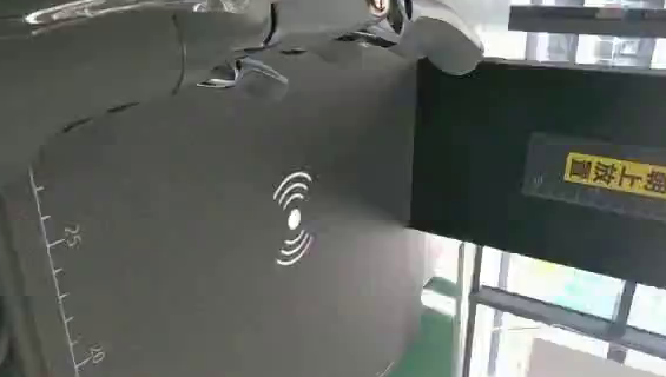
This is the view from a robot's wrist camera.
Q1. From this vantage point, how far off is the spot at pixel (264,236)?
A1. 265 mm

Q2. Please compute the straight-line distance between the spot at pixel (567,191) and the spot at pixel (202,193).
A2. 252 mm

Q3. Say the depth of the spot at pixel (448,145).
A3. 381 mm

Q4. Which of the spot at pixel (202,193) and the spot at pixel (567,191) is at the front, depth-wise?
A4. the spot at pixel (202,193)

